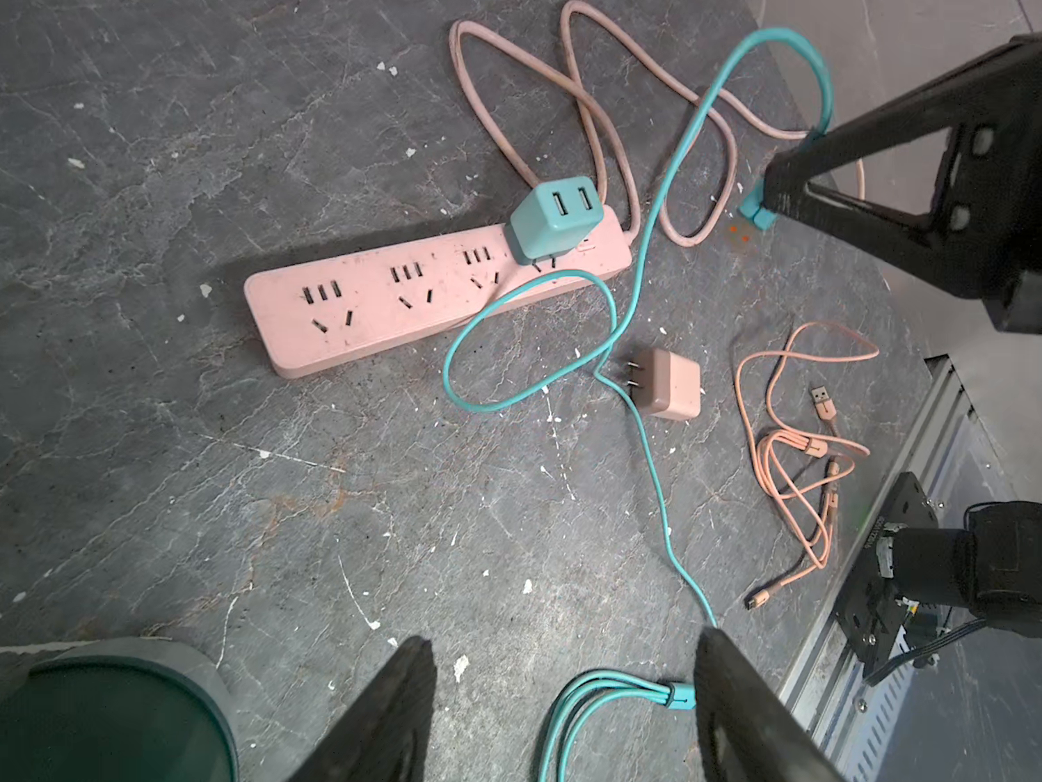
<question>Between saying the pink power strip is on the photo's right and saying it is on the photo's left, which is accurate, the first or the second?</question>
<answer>The second</answer>
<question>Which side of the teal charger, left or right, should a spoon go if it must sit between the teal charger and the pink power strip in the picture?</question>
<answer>Left</answer>
